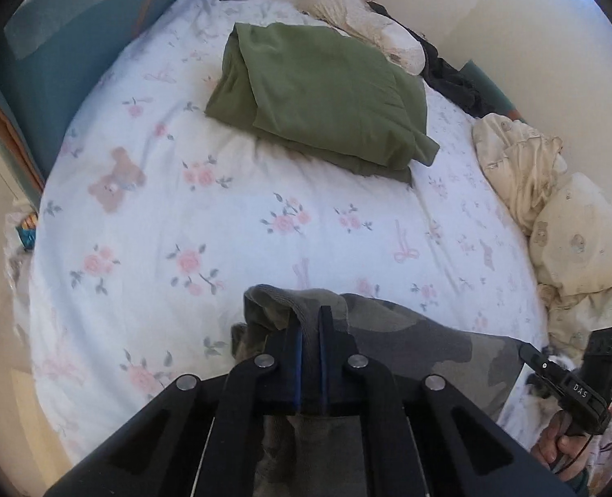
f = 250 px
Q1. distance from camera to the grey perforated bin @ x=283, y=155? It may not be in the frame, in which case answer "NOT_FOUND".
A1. NOT_FOUND

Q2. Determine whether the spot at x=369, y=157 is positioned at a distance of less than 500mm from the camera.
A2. Yes.

